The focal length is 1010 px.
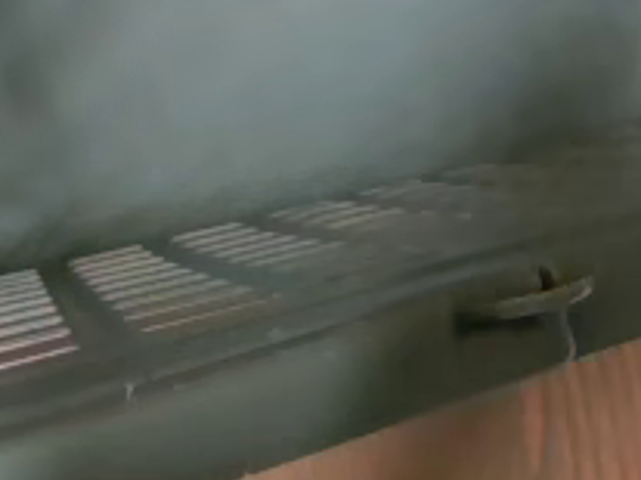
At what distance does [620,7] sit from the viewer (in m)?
0.45

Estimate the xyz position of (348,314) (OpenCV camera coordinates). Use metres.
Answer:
(0.004, 0.012, 0.154)

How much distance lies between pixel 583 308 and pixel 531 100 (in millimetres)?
287

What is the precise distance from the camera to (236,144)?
399 mm

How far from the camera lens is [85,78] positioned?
1.263 ft

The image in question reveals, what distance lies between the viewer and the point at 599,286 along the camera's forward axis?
0.534 feet

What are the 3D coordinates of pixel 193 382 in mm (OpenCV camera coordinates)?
(-18, 21, 146)

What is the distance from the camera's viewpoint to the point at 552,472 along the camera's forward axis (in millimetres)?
464

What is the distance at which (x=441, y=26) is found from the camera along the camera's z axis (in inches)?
16.76

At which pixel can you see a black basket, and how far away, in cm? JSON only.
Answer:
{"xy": [156, 78], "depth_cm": 39.2}

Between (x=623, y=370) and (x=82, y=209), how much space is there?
0.27 metres

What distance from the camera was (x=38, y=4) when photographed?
0.38 metres

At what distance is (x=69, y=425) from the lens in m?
0.14
